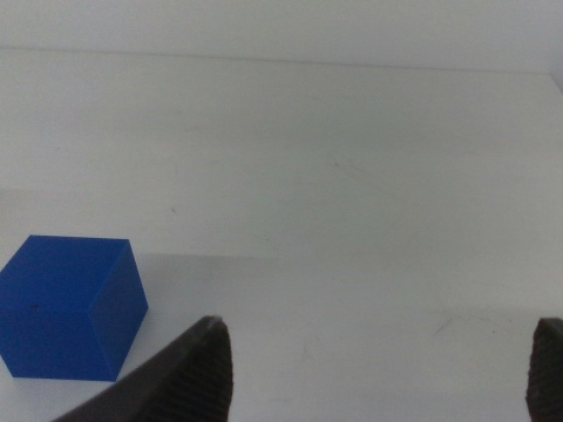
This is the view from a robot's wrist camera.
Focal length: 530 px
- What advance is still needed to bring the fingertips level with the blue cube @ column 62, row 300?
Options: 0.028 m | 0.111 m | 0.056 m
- 0.111 m
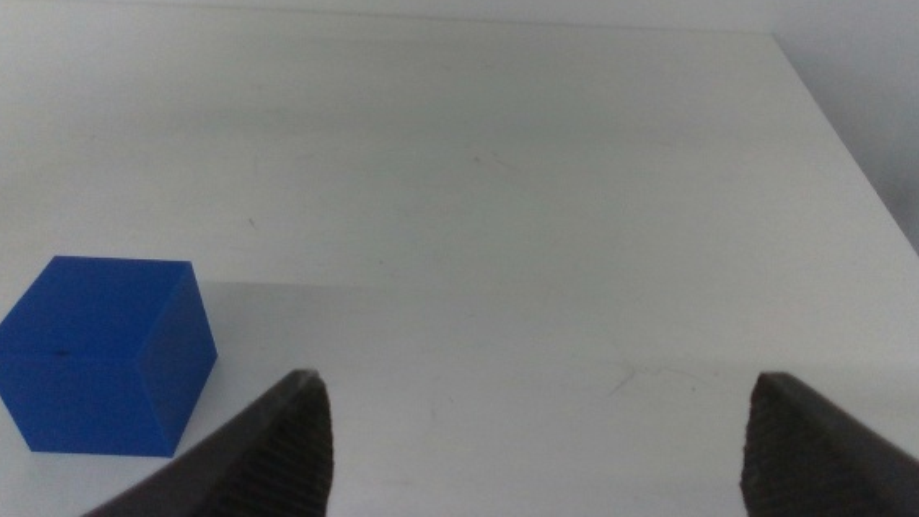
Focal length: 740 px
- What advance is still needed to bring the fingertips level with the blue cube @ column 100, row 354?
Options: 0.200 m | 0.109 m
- 0.109 m
